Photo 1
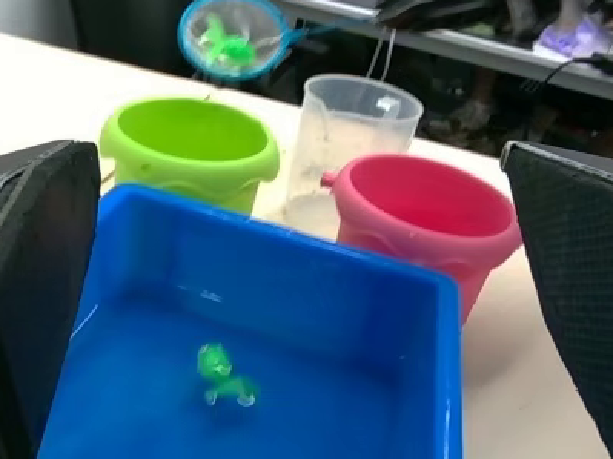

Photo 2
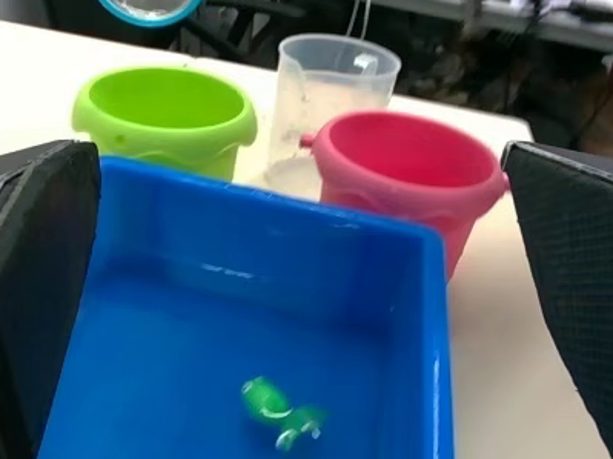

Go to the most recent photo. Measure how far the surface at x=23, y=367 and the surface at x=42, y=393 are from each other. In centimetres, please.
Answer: 0.8cm
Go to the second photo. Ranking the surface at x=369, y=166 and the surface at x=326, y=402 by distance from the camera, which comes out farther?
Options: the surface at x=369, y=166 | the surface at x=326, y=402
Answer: the surface at x=369, y=166
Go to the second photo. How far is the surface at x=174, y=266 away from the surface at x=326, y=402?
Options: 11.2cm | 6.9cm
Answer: 11.2cm
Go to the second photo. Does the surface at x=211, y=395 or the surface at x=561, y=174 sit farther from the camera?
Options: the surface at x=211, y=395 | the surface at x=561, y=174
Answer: the surface at x=211, y=395
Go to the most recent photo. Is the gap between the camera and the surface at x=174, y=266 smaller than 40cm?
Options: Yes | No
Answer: Yes
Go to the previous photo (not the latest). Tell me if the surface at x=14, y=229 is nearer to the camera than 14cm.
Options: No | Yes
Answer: Yes
